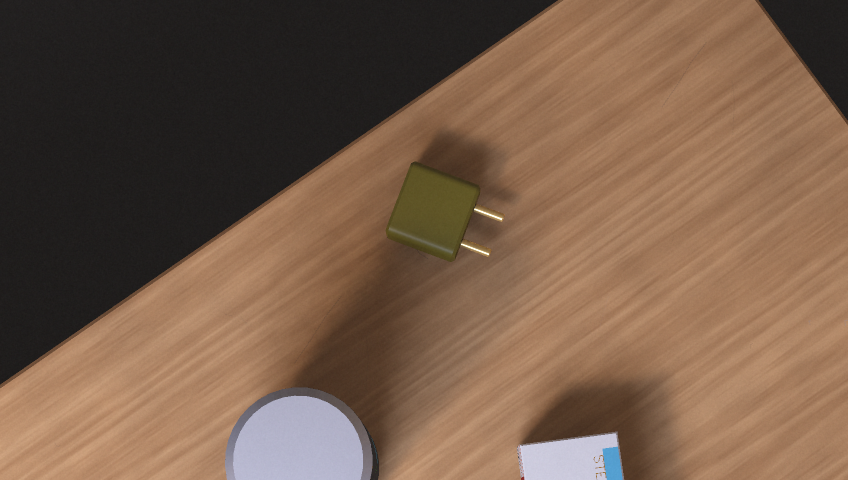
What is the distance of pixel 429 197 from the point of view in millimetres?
1055

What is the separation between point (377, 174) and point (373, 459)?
7.15 inches

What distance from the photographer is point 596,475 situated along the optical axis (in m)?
1.022

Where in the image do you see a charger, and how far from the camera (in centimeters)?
(436,213), 105.4 centimeters

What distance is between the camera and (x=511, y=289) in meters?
1.074

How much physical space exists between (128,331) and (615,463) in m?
0.255

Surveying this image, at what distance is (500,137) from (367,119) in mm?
890

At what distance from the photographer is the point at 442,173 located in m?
1.058

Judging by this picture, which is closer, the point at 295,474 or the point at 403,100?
the point at 295,474

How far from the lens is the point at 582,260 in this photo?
3.531ft

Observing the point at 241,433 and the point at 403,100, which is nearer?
the point at 241,433

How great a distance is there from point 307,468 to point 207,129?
3.467ft

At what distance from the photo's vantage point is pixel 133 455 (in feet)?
3.491

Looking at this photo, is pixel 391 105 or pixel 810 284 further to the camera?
pixel 391 105

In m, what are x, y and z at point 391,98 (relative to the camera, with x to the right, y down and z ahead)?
(-0.030, -0.132, 1.970)

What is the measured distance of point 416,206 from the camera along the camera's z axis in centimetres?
105.4

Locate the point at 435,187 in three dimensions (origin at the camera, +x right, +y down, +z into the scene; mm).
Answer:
(6, -26, 1056)

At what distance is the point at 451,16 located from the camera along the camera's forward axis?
1981 mm
